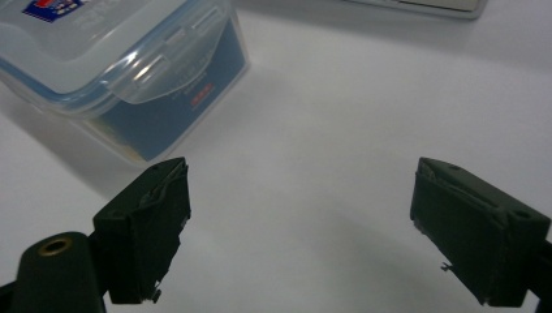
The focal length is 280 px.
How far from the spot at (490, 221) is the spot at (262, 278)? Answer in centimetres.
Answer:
About 10.4 centimetres.
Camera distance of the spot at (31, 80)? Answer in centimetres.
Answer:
About 13.5 centimetres.
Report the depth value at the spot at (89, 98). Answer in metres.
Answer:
About 0.125 metres.
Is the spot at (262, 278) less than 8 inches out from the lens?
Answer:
Yes.
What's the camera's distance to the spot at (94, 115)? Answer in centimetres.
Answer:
About 13.0 centimetres.
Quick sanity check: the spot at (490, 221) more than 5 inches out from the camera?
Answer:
No.
